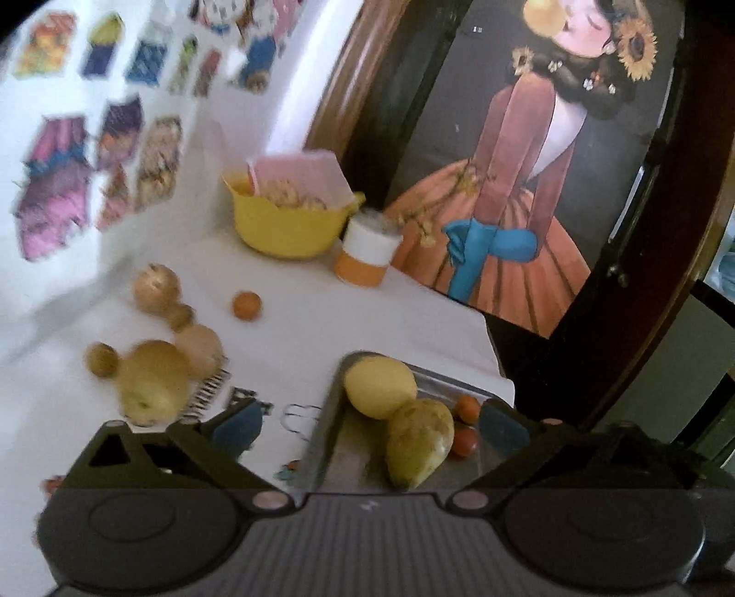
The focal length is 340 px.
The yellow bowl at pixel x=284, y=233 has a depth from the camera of 45 cm.
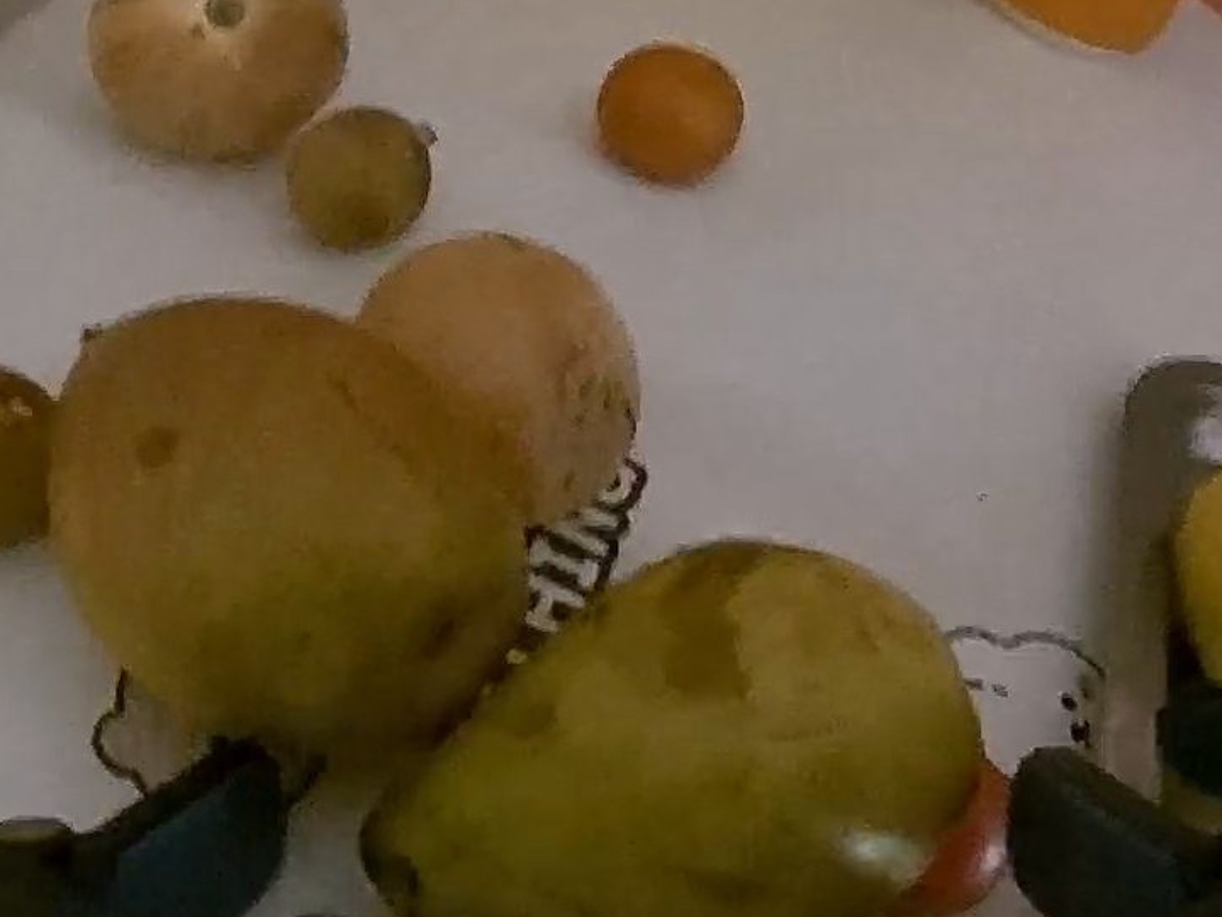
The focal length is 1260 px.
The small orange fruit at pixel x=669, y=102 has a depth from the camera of 26 cm.
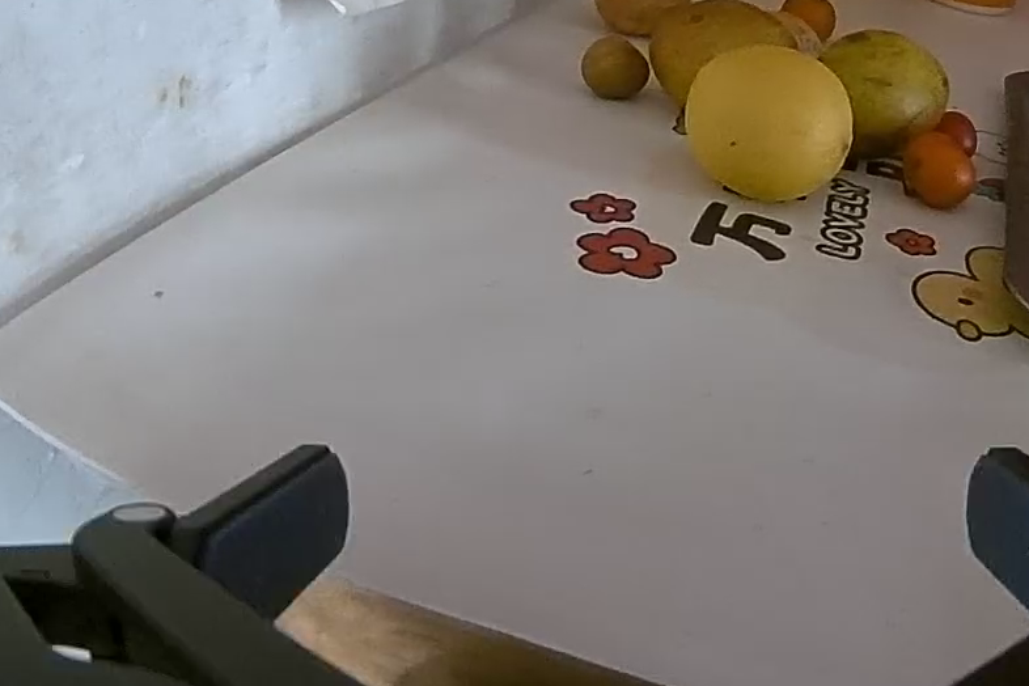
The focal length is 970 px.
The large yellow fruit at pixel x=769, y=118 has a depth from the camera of 33 cm.
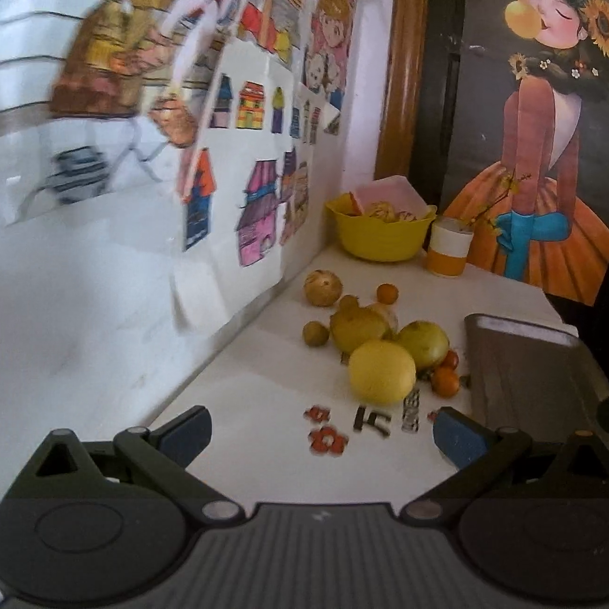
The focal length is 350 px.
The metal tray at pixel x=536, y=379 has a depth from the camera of 36 cm.
